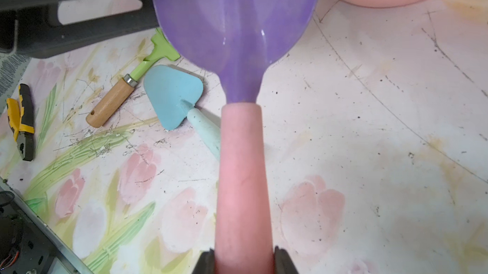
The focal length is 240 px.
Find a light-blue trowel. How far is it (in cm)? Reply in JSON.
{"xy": [173, 87], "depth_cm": 31.6}
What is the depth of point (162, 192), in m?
0.285
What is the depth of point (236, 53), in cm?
9.8
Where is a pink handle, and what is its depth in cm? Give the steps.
Position in the image: (243, 242)
Endpoints: (216, 224), (271, 223)
Apparent span = √((271 - 216)² + (224 - 223)²) = 55 px
True span ≈ 1.8 cm
Depth = focal length × true span / apparent span = 240 × 1.8 / 55 = 7.9 cm
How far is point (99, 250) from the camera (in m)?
0.297
